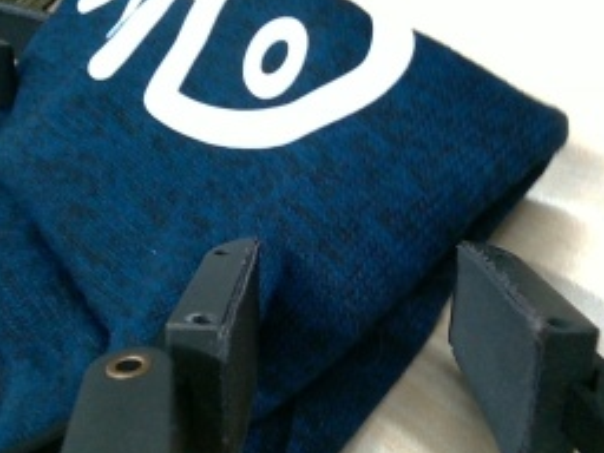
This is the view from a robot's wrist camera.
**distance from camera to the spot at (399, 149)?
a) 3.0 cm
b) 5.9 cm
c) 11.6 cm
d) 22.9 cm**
c

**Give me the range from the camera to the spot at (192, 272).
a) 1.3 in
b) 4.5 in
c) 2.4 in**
b

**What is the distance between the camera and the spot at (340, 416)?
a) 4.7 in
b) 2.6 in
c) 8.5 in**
a

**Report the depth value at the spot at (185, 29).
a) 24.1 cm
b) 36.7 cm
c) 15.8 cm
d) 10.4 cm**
c

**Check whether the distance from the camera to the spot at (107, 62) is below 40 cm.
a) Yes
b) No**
a

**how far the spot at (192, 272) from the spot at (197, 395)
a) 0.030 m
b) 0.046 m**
b

